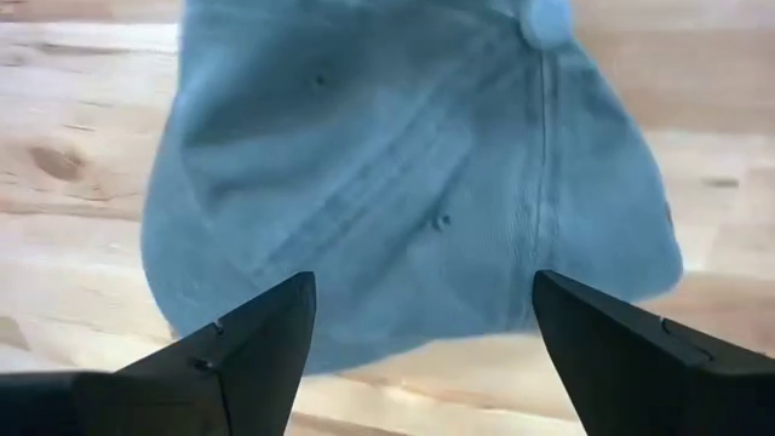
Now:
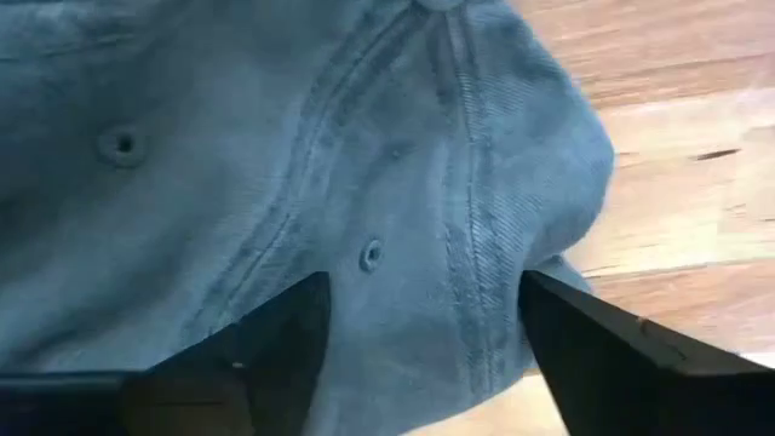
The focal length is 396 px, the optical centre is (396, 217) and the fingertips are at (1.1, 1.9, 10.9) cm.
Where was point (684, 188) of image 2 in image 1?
[693, 206]
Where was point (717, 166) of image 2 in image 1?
[721, 194]
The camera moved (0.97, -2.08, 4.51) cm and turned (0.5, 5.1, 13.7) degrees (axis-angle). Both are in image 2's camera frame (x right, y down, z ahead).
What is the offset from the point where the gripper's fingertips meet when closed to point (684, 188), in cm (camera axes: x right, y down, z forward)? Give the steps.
Match in image 1: (693, 206)
Lens distortion: small
With the camera's turn undone = (693, 206) rotated by (-0.5, -5.1, -13.7) degrees = (632, 148)
Shift in x = 632 − 684 = -52 px
Pixels from centre = 632 − 396 = 236 px
Depth = (focal length × move right − pixels from centre × move ahead) ÷ shift = (396 × 0.97 − 236 × 4.51) ÷ (-52) = (384.12 − 1064.36) ÷ (-52) = -680.24 ÷ (-52) = 13.1 cm
Right of the camera ≈ 9.7 cm
Down from the camera ≈ -1.0 cm
Offset = (right, down, depth) − fingertips = (9.7, -1.0, 13.1) − (1.1, 1.9, 10.9) = (8.6, -2.9, 2.2) cm
Between the fingers? no
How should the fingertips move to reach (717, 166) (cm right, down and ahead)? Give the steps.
Match in image 1: (721, 194)
Lens distortion: small
With the camera's turn undone = (721, 194) rotated by (-0.5, -5.1, -13.7) degrees = (653, 131)
Shift in x = 653 − 717 = -64 px
Pixels from centre = 653 − 396 = 257 px
Depth = (focal length × move right − pixels from centre × move ahead) ÷ shift = (396 × 0.97 − 257 × 4.51) ÷ (-64) = (384.12 − 1159.07) ÷ (-64) = -774.95 ÷ (-64) = 12.1 cm
Right of the camera ≈ 10.0 cm
Down from the camera ≈ -1.6 cm
Offset = (right, down, depth) − fingertips = (10.0, -1.6, 12.1) − (1.1, 1.9, 10.9) = (8.9, -3.5, 1.2) cm
Between the fingers? no
